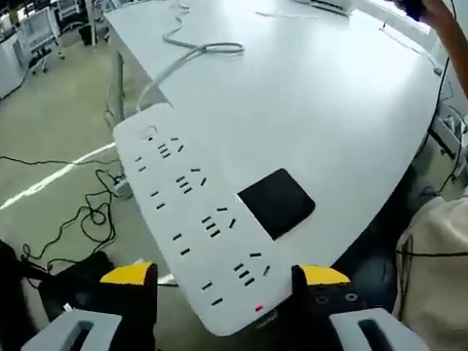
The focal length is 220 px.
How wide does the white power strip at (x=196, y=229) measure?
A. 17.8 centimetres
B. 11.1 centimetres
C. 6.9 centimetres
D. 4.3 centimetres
C.
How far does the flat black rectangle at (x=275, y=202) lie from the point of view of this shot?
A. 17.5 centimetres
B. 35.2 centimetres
A.
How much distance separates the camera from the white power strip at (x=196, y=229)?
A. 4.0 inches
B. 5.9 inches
B.
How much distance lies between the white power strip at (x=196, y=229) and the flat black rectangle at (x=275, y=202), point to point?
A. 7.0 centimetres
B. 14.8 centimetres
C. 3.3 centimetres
A.
